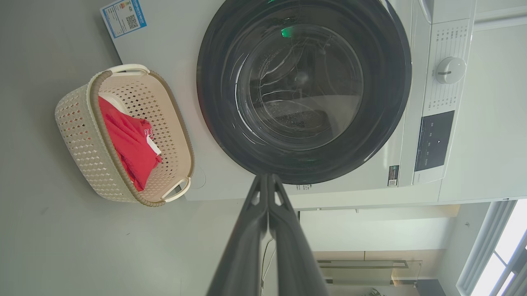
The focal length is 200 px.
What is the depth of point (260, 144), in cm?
54.1
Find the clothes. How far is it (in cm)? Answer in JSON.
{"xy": [129, 142], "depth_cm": 42.3}
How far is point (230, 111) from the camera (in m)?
0.500
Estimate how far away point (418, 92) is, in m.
0.433
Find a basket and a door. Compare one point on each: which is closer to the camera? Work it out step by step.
Basket: pixel (82, 139), depth ~ 33.3 cm
Door: pixel (304, 90), depth ~ 50.8 cm
Compare the depths: 33.3 < 50.8
Closer to the camera: basket
